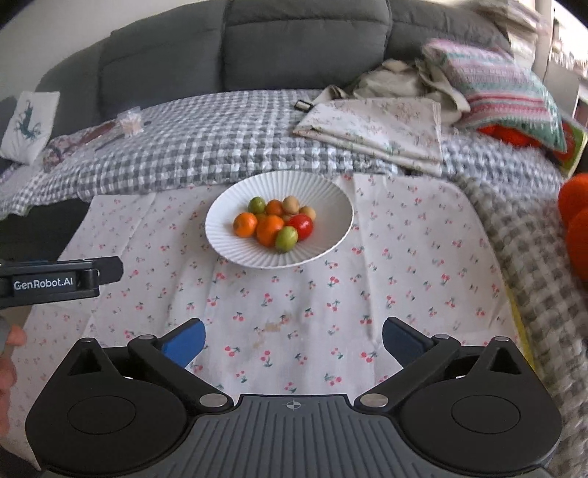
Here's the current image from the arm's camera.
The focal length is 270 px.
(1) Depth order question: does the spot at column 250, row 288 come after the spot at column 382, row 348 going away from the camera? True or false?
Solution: True.
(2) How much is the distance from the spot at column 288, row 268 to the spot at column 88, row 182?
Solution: 553 mm.
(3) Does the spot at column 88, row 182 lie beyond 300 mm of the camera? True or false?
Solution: True.
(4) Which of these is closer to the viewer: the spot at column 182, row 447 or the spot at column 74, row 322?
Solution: The spot at column 182, row 447.
